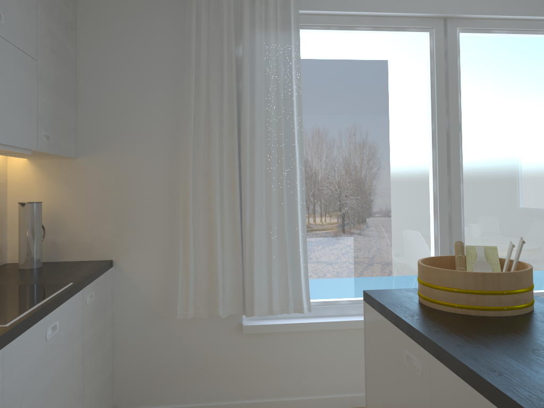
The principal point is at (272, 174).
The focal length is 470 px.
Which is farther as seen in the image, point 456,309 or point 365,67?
point 365,67

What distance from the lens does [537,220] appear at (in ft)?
10.4

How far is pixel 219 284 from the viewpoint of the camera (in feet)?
8.89

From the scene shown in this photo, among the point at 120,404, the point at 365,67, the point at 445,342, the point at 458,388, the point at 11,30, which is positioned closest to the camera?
the point at 458,388

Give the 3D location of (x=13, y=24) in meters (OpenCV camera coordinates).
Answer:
(-1.06, -0.61, 1.93)

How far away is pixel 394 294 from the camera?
5.90 ft

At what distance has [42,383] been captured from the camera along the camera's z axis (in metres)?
1.68

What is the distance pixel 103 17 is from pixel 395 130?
1.95m

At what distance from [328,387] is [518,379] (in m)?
2.08

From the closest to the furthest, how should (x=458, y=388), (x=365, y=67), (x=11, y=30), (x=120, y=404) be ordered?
(x=458, y=388), (x=11, y=30), (x=120, y=404), (x=365, y=67)

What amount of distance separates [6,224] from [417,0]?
2.85m

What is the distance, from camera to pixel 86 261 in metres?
2.74

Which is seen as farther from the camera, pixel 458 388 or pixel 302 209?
pixel 302 209

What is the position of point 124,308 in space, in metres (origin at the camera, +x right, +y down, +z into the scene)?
(-0.87, 0.79, 2.77)

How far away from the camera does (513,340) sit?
1253mm

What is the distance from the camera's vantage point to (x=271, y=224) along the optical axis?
277 cm

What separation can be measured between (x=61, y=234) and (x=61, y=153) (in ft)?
1.75

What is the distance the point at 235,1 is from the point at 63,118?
122 centimetres

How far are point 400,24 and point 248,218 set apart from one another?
1.60m

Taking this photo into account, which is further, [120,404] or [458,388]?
[120,404]

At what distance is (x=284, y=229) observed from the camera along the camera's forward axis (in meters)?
2.78

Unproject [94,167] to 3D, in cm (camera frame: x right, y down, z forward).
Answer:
(-105, -4, 277)

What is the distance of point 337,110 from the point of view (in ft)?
9.96
